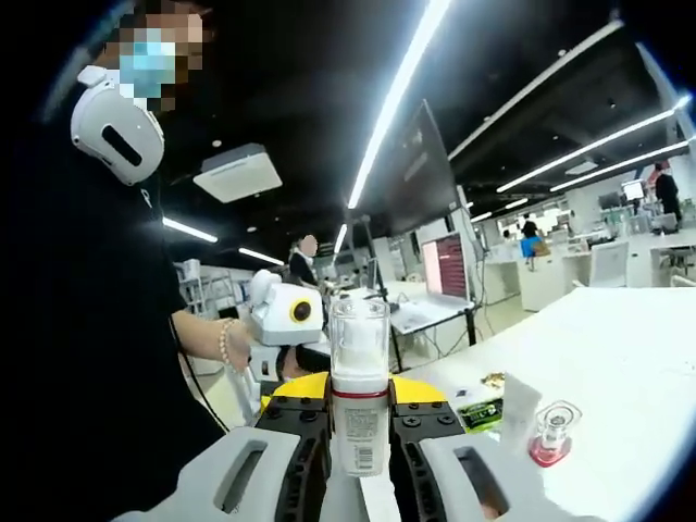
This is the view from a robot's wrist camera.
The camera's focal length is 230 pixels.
[request] Could you check which is nearer to the camera, the spray bottle at (x=358, y=381) or the surface at (x=218, y=256)?
[reply] spray bottle at (x=358, y=381)
[request] Work out which of the surface at (x=339, y=184) and the surface at (x=539, y=252) is closer to the camera.
[reply] surface at (x=539, y=252)
[request] From where this photo was taken, how far away is the surface at (x=239, y=216)? In metres, please.
[reply] 4.13
